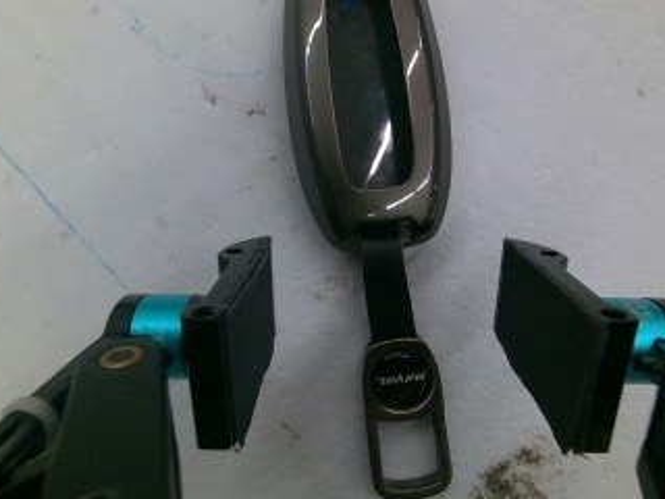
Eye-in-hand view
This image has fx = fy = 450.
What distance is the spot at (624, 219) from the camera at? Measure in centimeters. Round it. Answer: Roughly 13 cm from the viewpoint.
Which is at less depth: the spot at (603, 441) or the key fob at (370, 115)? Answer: the spot at (603, 441)
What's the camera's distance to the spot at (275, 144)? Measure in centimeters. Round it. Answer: I'd estimate 13 cm.
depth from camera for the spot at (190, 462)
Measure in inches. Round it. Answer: The depth is 5 in.
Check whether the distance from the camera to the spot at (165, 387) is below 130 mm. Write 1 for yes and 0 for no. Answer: 1
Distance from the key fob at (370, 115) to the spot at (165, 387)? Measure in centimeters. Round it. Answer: It comes to 8 cm.
